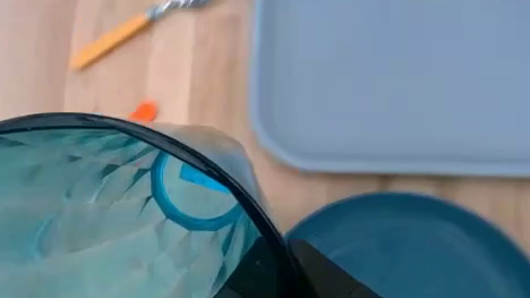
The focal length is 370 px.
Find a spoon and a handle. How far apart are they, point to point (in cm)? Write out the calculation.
Spoon: pixel (188, 1), depth ≈ 38.3 cm
Handle: pixel (112, 40), depth ≈ 39.4 cm
Gap in the image plane ≈ 9.1 cm
Depth gap = 39.4 − 38.3 = 1.1 cm
Distance = √(gap in the image plane² + depth gap²) = √(9.1² + 1.1²) = 9.2 cm
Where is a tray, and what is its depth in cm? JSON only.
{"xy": [419, 79], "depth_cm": 34.1}
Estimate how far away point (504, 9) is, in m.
0.338
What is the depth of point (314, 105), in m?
0.352
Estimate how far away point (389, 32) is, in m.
0.351
